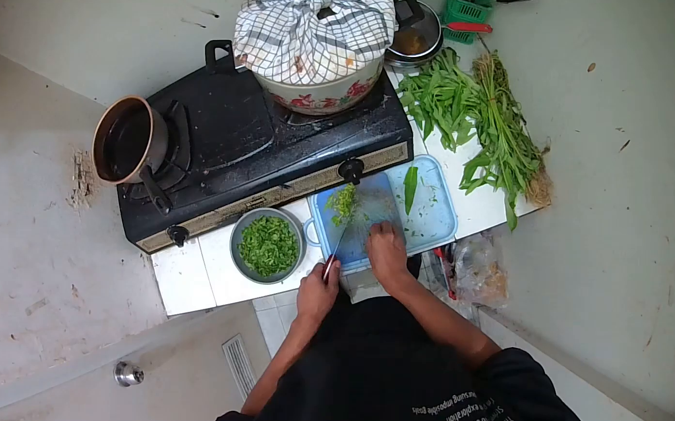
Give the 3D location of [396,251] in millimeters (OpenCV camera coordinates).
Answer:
(108, 75, 536)

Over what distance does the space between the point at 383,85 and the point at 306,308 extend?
1.538 feet

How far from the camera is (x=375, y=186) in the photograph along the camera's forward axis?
65.3 centimetres

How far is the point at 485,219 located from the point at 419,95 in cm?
33.7

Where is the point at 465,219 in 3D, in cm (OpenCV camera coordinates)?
(30.4, 2.1, 65.8)

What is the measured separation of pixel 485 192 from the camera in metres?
0.655

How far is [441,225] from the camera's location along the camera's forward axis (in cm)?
65.3

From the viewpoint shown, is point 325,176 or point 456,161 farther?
point 456,161

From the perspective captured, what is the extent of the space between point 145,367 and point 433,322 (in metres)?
0.747

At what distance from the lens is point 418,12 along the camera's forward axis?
0.398 metres

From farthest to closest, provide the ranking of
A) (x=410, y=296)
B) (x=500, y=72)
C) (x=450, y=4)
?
1. (x=500, y=72)
2. (x=450, y=4)
3. (x=410, y=296)

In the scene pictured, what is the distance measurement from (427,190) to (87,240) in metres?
0.793

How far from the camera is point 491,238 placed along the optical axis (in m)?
1.056

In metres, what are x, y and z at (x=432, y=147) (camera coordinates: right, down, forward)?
(0.228, -0.151, 0.676)

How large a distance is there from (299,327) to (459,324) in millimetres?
279

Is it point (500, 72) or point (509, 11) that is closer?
point (509, 11)

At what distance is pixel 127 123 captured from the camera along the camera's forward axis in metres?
0.578

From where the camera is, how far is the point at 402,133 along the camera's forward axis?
57.8 centimetres

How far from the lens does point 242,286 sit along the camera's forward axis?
69.0 cm

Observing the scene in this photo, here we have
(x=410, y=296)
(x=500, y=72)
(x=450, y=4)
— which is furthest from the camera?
(x=500, y=72)

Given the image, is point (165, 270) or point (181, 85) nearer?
point (181, 85)

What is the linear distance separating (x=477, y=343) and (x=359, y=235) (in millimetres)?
347

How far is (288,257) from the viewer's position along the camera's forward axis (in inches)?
25.35
